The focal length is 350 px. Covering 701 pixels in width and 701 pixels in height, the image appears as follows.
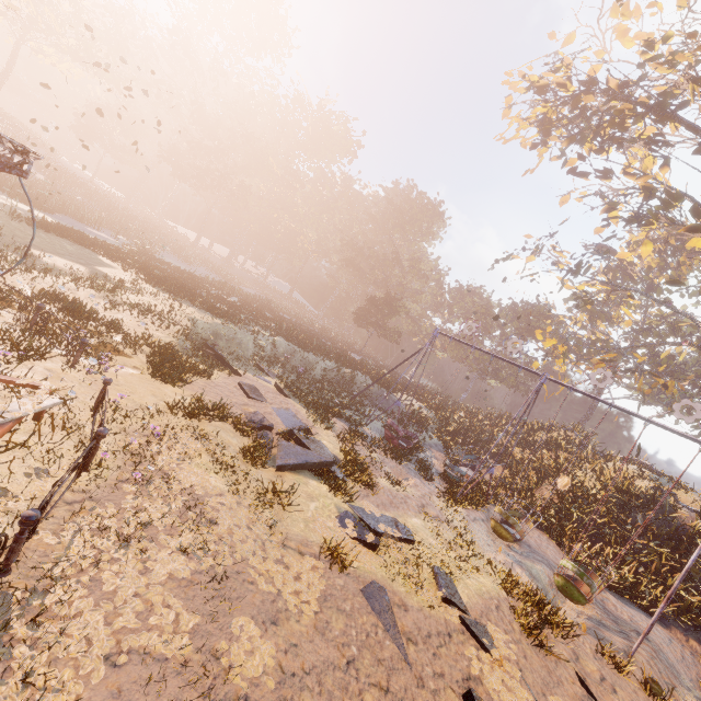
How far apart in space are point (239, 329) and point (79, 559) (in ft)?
53.9

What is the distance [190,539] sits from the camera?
5.21 metres

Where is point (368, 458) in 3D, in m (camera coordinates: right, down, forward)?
(0.72, 4.27, 13.87)

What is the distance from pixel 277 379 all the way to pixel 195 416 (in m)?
9.17

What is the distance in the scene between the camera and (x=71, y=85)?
209ft

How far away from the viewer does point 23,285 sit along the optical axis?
1152 centimetres

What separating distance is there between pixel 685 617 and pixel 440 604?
41.1ft

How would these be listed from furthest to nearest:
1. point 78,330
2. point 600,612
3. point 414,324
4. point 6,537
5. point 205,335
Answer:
1. point 414,324
2. point 205,335
3. point 600,612
4. point 78,330
5. point 6,537

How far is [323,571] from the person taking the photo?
6.49 m

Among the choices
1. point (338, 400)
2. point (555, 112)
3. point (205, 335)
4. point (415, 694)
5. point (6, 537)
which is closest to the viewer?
point (6, 537)

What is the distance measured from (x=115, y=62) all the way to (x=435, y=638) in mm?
62843

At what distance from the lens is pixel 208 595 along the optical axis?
15.0 feet

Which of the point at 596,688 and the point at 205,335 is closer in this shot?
the point at 596,688

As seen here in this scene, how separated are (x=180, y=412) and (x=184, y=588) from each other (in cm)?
509

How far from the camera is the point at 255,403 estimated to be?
42.9 ft

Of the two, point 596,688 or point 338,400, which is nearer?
point 596,688

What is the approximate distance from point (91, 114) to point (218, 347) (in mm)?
54741

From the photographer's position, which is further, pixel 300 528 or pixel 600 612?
pixel 600 612

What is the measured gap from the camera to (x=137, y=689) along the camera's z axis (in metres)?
3.31

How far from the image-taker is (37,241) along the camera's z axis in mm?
16594

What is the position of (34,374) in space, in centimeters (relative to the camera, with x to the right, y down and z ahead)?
(-658, 49, 730)

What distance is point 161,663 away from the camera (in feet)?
11.8

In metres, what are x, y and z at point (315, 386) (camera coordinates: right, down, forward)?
(-2.00, 2.06, 20.30)
